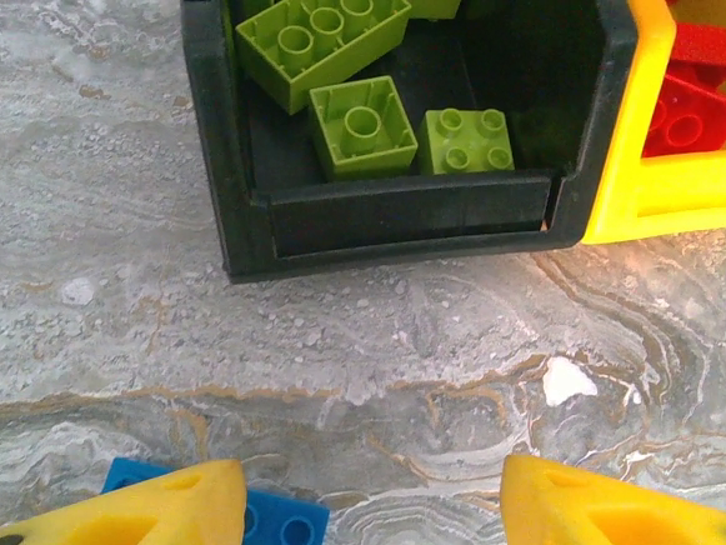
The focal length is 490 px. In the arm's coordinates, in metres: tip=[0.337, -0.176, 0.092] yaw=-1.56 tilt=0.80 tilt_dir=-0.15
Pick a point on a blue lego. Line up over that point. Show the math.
Blue lego: pixel (280, 540)
Going straight down, the gripper lands at: (334, 481)
Gap right in the picture ≈ -0.017 m
Gap up in the picture ≈ -0.016 m
Picture right, in the arm's axes = (cos(yaw), sin(yaw)) = (cos(-1.56), sin(-1.56)) = (0.011, -1.000)
Picture up, in the arm's axes = (-sin(yaw), cos(yaw)) = (1.000, 0.011)
Move = gap right × picture right + gap up × picture up = -0.017 × (0.011, -1.000) + (-0.016) × (1.000, 0.011) = (-0.016, 0.017) m
Goal = tip + move = (0.337, -0.176) + (-0.016, 0.017) = (0.321, -0.159) m
Distance to move = √((-0.016)² + 0.017²) = 0.023 m
Lined up before the move (within 0.02 m)? 0.023 ≥ 0.02, so no
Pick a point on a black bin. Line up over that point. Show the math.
Black bin: pixel (395, 219)
Going straight down, the gripper lands at: (334, 481)
Gap right in the picture ≈ 0.013 m
Gap up in the picture ≈ 0.076 m
Picture right, in the arm's axes = (cos(yaw), sin(yaw)) = (cos(-1.56), sin(-1.56)) = (0.011, -1.000)
Picture up, in the arm's axes = (-sin(yaw), cos(yaw)) = (1.000, 0.011)
Move = gap right × picture right + gap up × picture up = 0.013 × (0.011, -1.000) + 0.076 × (1.000, 0.011) = (0.076, -0.012) m
Goal = tip + move = (0.337, -0.176) + (0.076, -0.012) = (0.413, -0.188) m
Distance to move = √(0.076² + (-0.012)²) = 0.077 m
Lined up before the move (within 0.02 m)? 0.077 ≥ 0.02, so no
